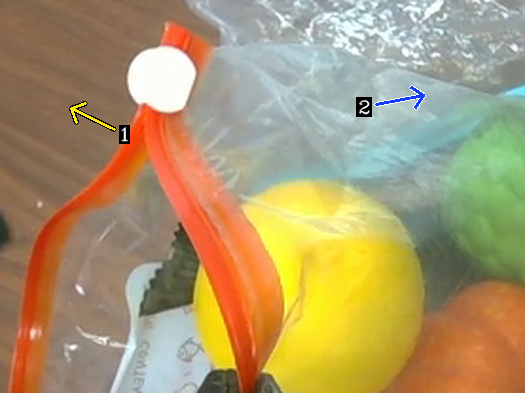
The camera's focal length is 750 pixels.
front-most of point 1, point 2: point 2
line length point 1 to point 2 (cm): 24.8
